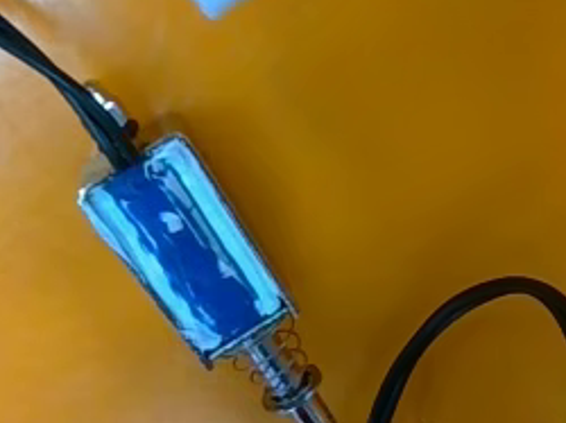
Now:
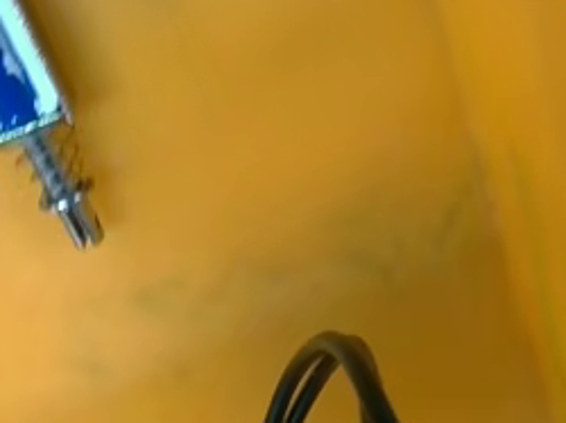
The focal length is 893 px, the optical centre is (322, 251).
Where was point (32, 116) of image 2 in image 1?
[254, 319]
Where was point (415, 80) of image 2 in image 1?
out of view
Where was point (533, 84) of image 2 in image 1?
out of view
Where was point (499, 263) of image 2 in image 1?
out of view
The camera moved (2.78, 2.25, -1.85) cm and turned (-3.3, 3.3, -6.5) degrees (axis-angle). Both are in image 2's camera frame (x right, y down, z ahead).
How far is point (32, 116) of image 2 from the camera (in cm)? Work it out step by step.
Match in image 1: (254, 319)
Lens distortion: small
Without the rotation = (254, 319) rotated by (3.3, -3.3, 6.5) degrees = (198, 257)
Disparity in x = 198 - 32 = 166 px
Pixels from centre = 198 - 322 = -124 px
Depth = (focal length × move right - pixels from centre × move ahead) / disparity = (893 × 2.78 - (-124) × (-1.85)) / 166 = (2482.54 - 229.4) / 166 = 2253.14 / 166 = 13.6 cm
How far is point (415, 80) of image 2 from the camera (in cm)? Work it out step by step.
Match in image 1: out of view, so can't triangulate
Estimated depth ≈ 16.0 cm
